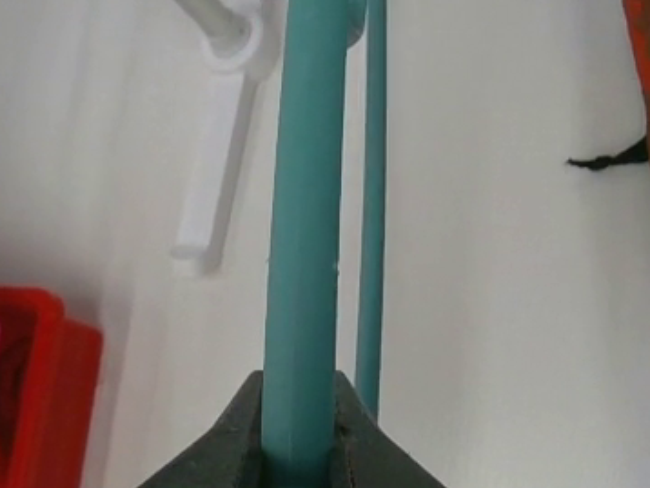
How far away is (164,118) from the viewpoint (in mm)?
590

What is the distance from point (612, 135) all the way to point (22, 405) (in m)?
0.42

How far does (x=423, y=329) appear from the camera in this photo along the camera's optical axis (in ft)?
1.50

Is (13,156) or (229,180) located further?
(13,156)

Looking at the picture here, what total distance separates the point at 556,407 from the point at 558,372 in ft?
0.07

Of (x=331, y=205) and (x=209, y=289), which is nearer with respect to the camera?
(x=331, y=205)

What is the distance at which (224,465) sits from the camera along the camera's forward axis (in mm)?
93

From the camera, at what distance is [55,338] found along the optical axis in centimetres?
47.6

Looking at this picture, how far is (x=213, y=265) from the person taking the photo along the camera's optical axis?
1.720 ft

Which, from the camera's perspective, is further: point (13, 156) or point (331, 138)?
point (13, 156)

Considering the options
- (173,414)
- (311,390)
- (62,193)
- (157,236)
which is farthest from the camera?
(62,193)

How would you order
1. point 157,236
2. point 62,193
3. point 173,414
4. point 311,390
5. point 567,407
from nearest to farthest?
1. point 311,390
2. point 567,407
3. point 173,414
4. point 157,236
5. point 62,193

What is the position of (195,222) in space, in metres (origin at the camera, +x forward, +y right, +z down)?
(0.526, -0.095, -0.016)

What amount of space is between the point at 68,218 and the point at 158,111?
0.389 ft

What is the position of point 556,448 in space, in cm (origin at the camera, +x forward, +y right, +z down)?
(40.7, 13.5, 11.9)

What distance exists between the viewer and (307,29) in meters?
0.12

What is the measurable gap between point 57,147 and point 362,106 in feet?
0.93

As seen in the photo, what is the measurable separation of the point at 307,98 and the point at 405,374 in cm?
36.2

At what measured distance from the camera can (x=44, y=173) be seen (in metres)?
0.62

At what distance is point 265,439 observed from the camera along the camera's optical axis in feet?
0.33

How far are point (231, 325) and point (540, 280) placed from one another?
21.6 cm

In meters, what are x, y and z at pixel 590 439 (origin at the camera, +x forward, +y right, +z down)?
(0.402, 0.153, 0.113)

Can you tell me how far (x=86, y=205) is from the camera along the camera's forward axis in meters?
0.60
